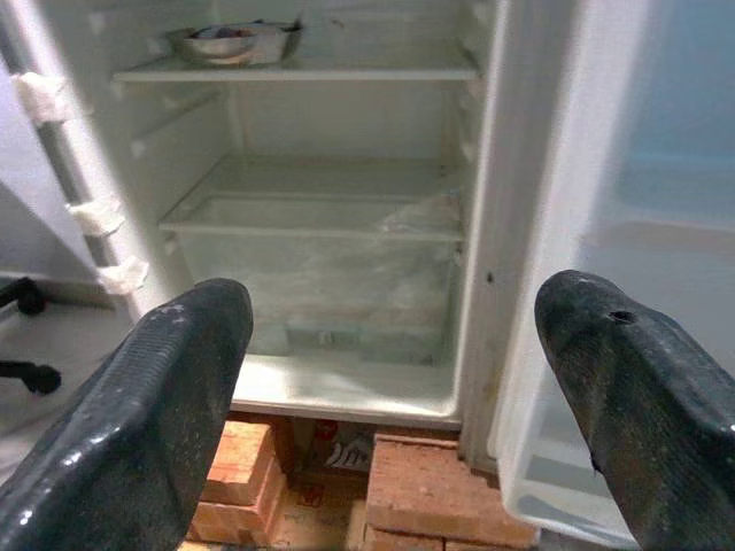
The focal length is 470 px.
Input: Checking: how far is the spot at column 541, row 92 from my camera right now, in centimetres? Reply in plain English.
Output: Seen from the camera, the spot at column 541, row 92 lies at a depth of 30.0 centimetres.
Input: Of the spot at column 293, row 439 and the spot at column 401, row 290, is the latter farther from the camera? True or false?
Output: false
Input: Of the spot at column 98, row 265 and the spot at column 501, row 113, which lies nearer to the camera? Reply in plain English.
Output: The spot at column 98, row 265 and the spot at column 501, row 113 differ in depth, and the closer of them is the spot at column 501, row 113.
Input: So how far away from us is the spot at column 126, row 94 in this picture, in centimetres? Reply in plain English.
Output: Along the camera's viewing axis, the spot at column 126, row 94 is 52.6 centimetres out.
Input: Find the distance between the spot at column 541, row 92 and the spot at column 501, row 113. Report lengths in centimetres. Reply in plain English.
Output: Measured point to point, the spot at column 541, row 92 and the spot at column 501, row 113 are 4.1 centimetres apart.
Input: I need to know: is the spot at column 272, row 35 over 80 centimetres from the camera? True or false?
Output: false
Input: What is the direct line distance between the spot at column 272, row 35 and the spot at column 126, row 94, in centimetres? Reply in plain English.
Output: The distance from the spot at column 272, row 35 to the spot at column 126, row 94 is 18.5 centimetres.
